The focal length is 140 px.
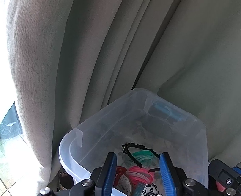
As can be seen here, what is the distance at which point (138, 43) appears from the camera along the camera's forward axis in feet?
0.93

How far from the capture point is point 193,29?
0.859 ft

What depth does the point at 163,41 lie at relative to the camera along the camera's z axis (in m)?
0.30

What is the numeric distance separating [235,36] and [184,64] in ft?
0.49

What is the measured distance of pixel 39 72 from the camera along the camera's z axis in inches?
5.93

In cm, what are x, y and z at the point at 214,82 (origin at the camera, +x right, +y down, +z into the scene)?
(21.7, -4.5, 27.6)

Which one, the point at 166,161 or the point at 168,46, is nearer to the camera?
the point at 166,161

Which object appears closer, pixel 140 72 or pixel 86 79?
pixel 86 79

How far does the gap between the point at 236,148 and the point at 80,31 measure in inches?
18.76

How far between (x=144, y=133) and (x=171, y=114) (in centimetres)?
10.1

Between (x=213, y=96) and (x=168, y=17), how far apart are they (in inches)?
8.52

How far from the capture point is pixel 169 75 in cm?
32.6

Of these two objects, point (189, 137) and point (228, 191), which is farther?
point (189, 137)

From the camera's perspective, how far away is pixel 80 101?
26.0cm

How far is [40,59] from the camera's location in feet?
0.47

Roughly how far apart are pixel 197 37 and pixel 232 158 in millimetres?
366

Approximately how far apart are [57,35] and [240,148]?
0.49 meters

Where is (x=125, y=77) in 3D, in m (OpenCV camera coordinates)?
(0.010, -0.048, 0.325)

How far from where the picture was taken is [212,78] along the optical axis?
27.7 cm

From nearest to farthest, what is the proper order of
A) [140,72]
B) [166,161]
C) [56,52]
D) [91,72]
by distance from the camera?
[166,161] → [56,52] → [91,72] → [140,72]

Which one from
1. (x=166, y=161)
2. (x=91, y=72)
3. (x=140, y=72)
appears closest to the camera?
(x=166, y=161)

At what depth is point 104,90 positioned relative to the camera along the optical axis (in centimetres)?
29.5

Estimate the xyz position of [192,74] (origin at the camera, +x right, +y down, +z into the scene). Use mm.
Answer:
(170, -62, 301)
